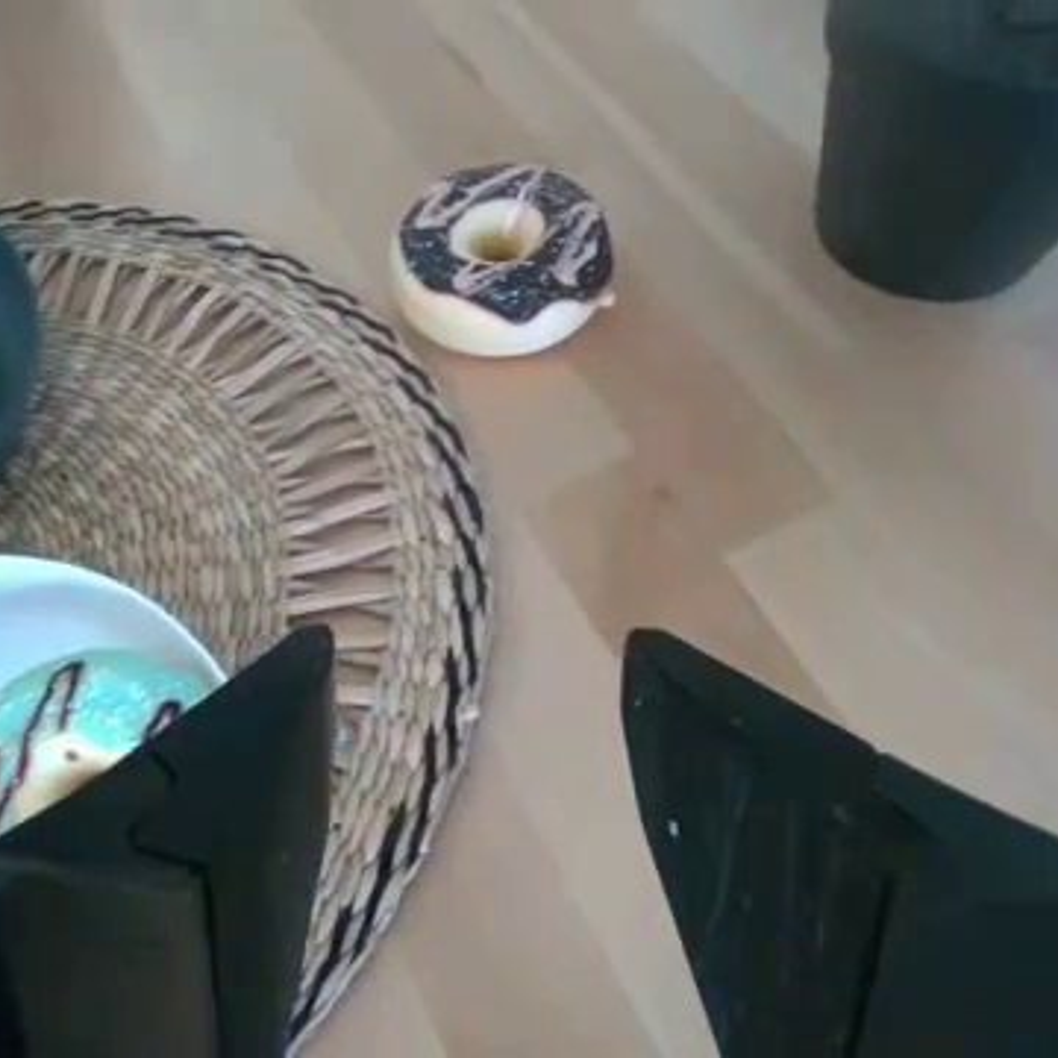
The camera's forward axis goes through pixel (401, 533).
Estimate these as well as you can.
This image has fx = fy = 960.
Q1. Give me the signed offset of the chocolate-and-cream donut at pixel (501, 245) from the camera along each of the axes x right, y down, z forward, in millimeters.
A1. 37, -102, 346

